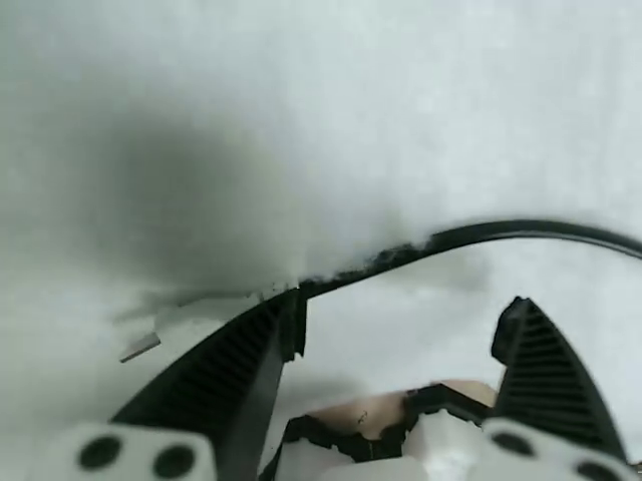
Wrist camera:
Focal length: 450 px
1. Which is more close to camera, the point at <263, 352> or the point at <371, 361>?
The point at <263, 352> is nearer the lens.
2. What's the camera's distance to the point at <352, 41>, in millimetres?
It's about 79 mm away.
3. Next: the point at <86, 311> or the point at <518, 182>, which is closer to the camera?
The point at <518, 182>.
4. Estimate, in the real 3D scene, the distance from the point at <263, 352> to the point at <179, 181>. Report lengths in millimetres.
Estimated: 41 mm.
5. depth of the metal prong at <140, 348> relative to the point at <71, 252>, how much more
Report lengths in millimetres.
The gap is 27 mm.
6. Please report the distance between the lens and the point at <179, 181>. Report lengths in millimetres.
It's roughly 94 mm from the lens.
